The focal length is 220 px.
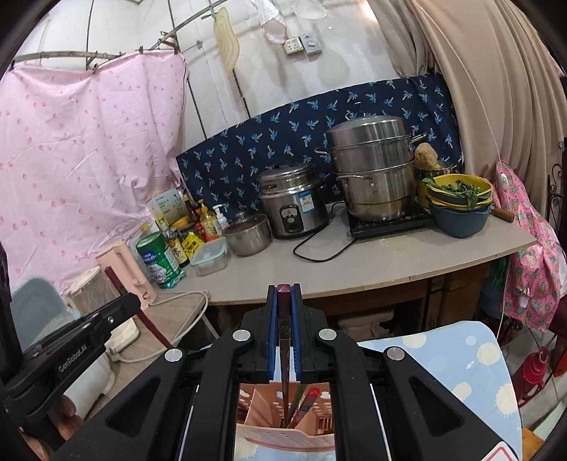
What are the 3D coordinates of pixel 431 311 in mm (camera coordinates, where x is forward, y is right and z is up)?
(649, 544, -273)

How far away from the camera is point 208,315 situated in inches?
27.20

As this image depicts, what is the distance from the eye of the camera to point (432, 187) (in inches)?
20.75

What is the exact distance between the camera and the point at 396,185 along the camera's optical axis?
582mm

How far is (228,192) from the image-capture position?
1.148m

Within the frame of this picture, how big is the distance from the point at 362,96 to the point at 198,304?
101.3cm

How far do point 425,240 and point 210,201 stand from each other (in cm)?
105.8

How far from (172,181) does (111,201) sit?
17.71 inches

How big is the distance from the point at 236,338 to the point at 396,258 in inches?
22.22

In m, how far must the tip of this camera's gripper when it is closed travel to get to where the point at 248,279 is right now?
0.569

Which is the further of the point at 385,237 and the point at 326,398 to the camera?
the point at 385,237

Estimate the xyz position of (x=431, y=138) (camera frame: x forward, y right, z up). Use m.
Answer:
(0.716, 0.629, 0.427)

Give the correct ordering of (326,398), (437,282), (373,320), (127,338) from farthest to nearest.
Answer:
(373,320), (437,282), (127,338), (326,398)

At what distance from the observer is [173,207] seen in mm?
1048

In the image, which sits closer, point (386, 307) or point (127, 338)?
point (127, 338)

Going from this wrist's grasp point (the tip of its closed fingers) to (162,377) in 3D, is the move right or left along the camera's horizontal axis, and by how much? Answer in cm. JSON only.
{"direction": "left", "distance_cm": 4.0}

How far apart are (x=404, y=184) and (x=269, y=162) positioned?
0.632 metres

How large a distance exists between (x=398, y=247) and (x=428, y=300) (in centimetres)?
26.7

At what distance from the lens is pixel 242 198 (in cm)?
115.5

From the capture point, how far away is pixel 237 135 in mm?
958

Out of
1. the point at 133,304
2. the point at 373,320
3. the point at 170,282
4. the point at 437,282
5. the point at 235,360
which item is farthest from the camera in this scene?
the point at 373,320

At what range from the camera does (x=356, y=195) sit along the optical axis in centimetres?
65.0

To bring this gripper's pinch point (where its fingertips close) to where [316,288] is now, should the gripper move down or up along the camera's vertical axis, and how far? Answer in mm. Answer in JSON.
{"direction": "down", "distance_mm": 90}

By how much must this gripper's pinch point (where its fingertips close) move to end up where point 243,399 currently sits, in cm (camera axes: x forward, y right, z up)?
(12.5, -6.3, -20.1)

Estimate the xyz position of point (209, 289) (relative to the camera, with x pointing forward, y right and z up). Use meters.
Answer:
(0.690, -0.254, -0.170)

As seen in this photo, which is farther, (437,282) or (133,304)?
(437,282)

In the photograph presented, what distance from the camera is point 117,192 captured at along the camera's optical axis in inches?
28.03
